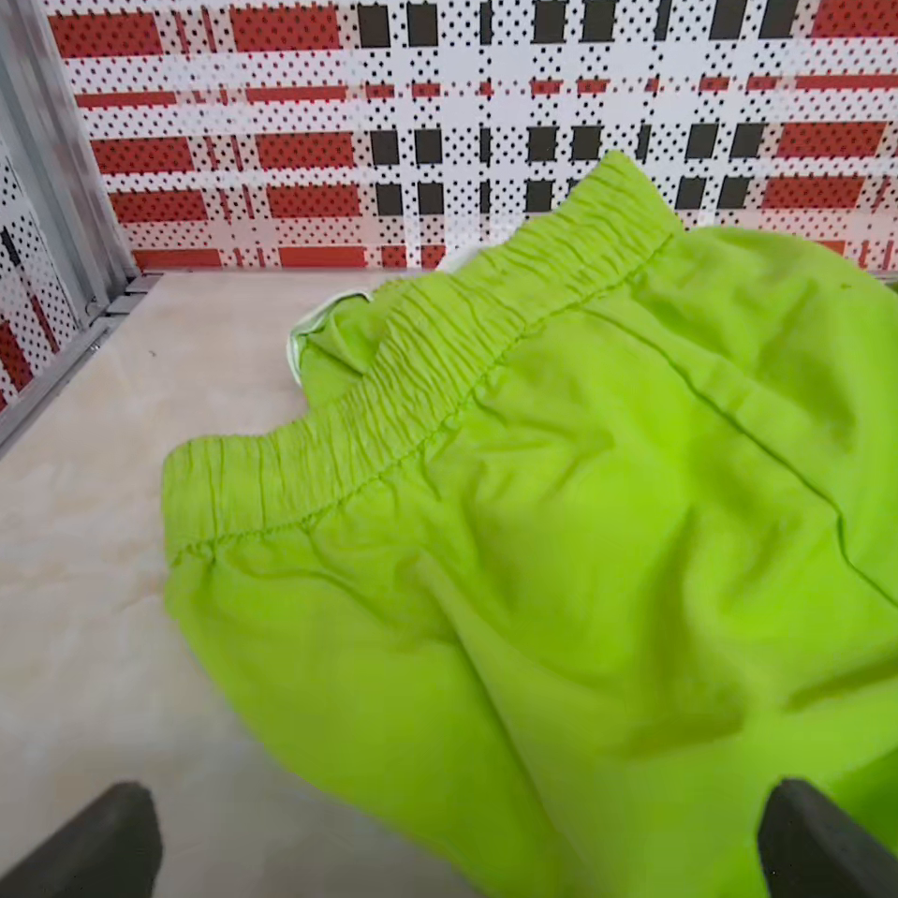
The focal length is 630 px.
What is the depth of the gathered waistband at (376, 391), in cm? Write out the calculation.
Real size ≈ 23.4 cm
Endpoints: (166, 541), (657, 192)
Apparent size = sqrt((657 - 166)^2 + (541 - 192)^2) = 602 px
Distance = focal length * real size / apparent size = 630 * 23.4 / 602 = 24.5 cm
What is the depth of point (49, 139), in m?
0.419
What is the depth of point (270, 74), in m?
0.417
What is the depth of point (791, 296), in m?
0.207
